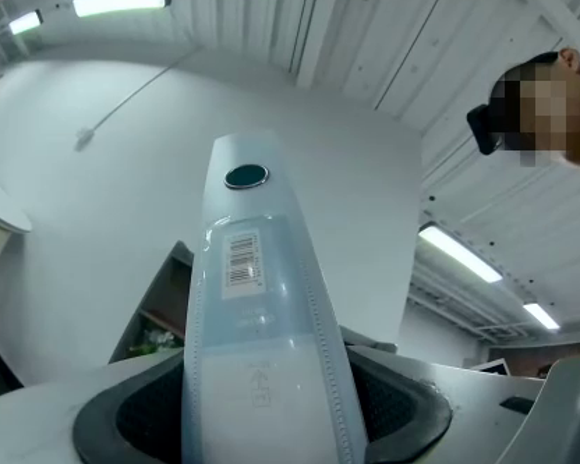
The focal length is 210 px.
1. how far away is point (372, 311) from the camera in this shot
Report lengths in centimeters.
Around 85.8 cm.
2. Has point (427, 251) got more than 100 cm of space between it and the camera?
Yes.
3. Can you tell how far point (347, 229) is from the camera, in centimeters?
Around 98.9 cm.
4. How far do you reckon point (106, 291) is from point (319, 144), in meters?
Around 1.288 m.
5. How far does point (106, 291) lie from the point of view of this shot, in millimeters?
Around 638 mm.
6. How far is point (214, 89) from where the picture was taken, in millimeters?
Around 1214 mm.
